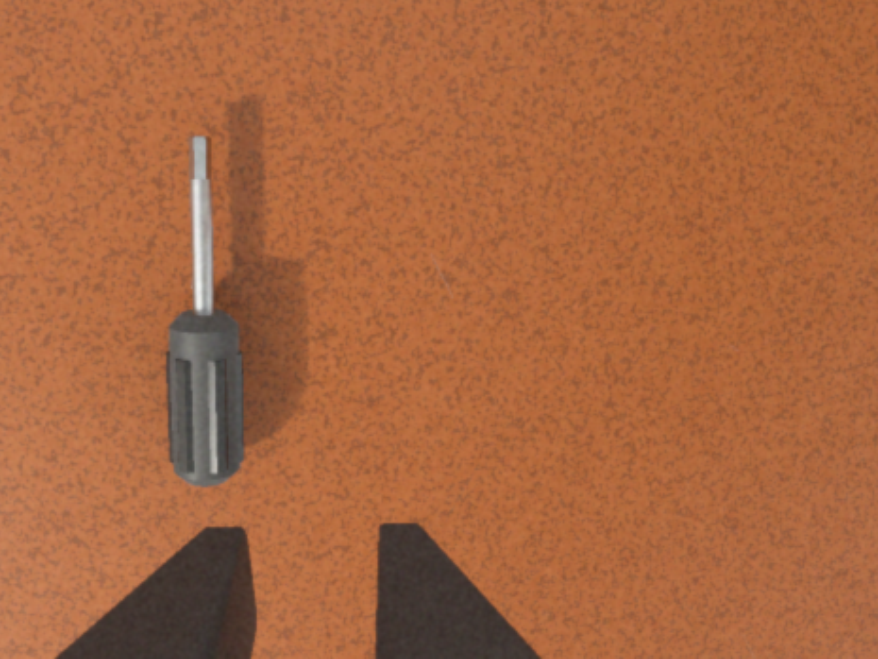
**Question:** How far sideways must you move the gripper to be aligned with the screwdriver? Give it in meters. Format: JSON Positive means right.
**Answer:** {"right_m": -0.038}

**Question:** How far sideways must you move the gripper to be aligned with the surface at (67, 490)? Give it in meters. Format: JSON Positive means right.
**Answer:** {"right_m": -0.078}

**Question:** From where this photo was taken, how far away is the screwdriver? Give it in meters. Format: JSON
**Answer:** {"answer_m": 0.209}

